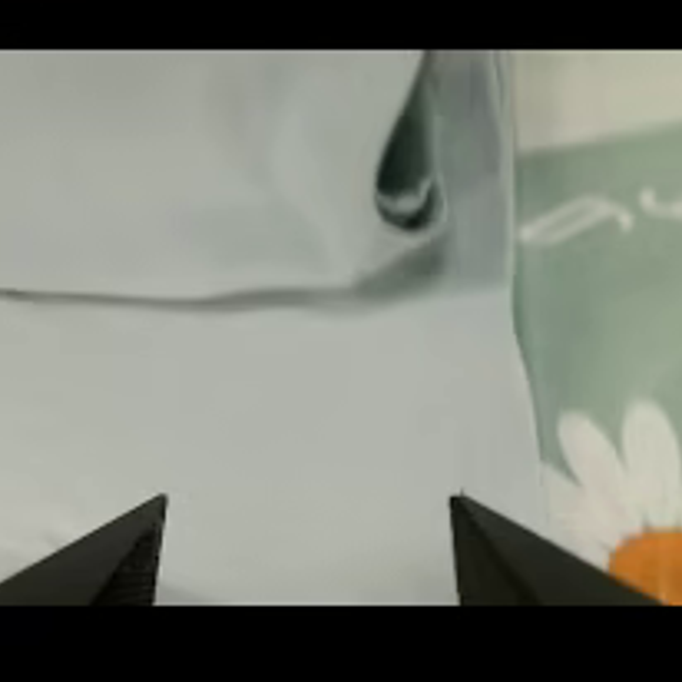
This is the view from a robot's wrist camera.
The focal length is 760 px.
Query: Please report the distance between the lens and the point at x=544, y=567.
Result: 14.9 cm
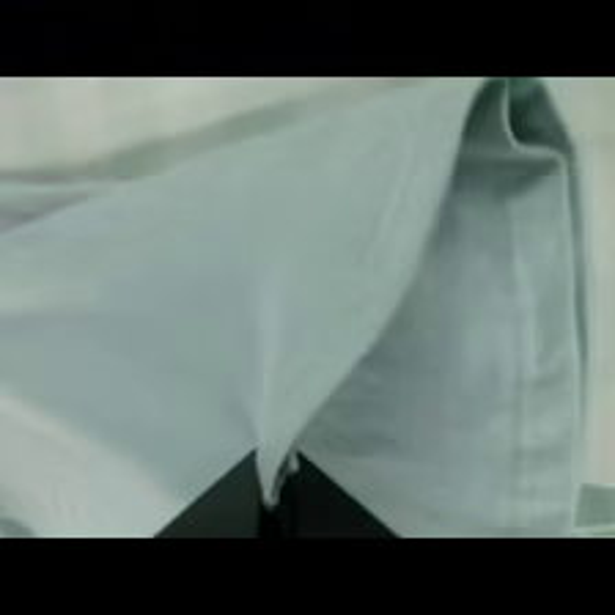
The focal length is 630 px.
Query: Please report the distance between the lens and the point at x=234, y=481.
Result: 16.2 cm
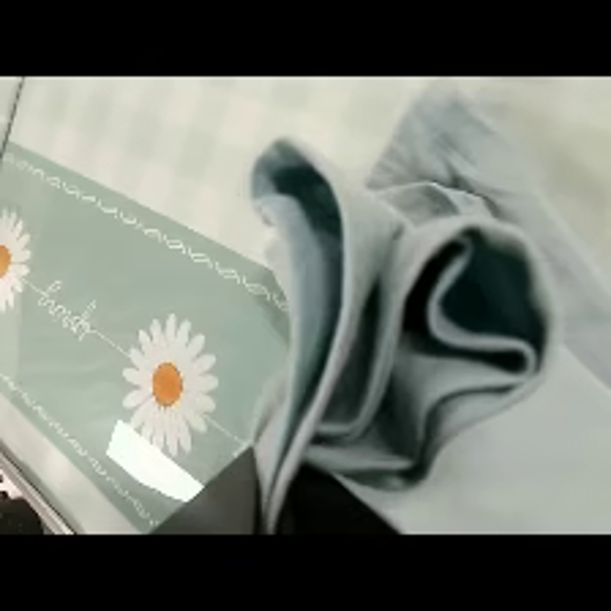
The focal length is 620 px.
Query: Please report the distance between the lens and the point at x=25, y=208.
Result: 77.0 cm
